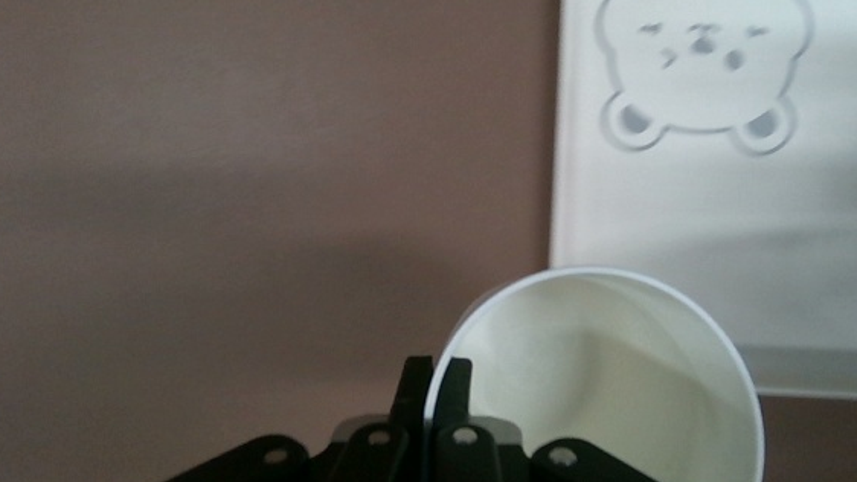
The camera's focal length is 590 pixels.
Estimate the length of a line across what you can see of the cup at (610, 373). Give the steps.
True size ≈ 7.6 cm
Edge pixels: (460, 322), (761, 426)
Apparent size = √((761 - 460)² + (426 - 322)²) = 318 px
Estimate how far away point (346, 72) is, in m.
0.300
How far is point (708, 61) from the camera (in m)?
0.288
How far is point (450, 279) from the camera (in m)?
0.305
